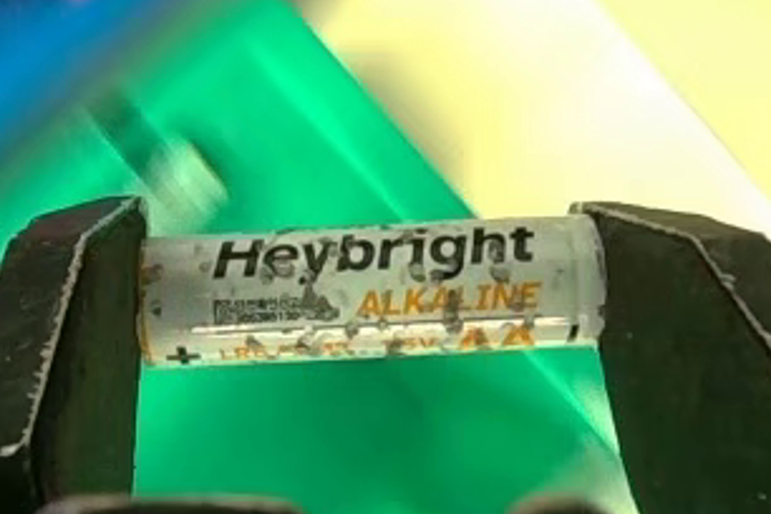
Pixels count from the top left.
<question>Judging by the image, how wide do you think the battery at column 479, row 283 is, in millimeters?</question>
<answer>13 mm</answer>
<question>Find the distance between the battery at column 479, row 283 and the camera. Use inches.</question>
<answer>4.0 in</answer>
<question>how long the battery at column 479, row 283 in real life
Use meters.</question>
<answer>0.047 m</answer>
